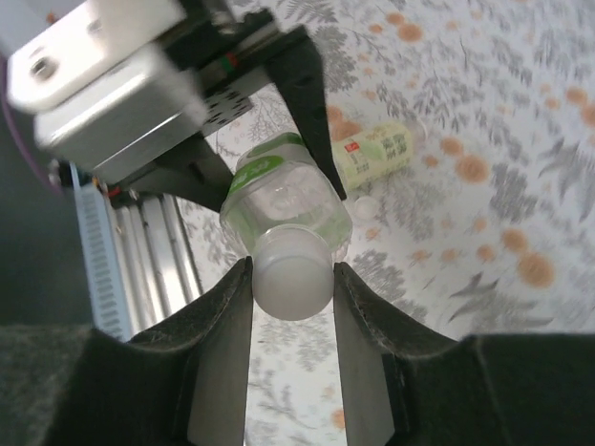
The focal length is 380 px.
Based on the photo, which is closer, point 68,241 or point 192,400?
point 192,400

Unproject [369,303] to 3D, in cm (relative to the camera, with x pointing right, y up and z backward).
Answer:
(1.9, -2.1, -9.8)

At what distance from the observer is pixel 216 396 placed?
7.7 centimetres

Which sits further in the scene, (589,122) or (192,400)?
(589,122)

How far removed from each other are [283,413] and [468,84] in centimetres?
50.9

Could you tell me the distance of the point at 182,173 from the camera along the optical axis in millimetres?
182

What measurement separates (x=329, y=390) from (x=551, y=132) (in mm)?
446

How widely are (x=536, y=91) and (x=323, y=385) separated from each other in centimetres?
49.9

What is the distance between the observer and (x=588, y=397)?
3.1 centimetres

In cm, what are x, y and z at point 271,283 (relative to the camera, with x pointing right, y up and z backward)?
(-0.9, -2.2, -13.7)

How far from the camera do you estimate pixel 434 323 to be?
0.42 metres

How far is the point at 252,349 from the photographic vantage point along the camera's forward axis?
0.43 m

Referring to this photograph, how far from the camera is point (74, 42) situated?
10.1cm

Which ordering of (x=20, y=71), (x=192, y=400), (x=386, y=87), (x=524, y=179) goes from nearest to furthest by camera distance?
(x=192, y=400) → (x=20, y=71) → (x=524, y=179) → (x=386, y=87)

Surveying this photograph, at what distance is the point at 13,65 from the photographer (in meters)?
0.11

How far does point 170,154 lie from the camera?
7.20 inches

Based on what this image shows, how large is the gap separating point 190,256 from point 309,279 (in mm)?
370

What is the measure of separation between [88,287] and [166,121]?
0.45 m

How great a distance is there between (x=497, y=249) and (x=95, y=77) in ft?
1.51

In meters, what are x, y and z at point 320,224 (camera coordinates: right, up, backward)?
(0.011, -0.001, -0.178)

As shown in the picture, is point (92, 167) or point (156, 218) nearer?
point (92, 167)

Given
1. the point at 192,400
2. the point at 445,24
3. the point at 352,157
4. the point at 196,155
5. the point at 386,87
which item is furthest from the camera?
the point at 445,24

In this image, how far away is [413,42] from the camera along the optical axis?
0.59 metres
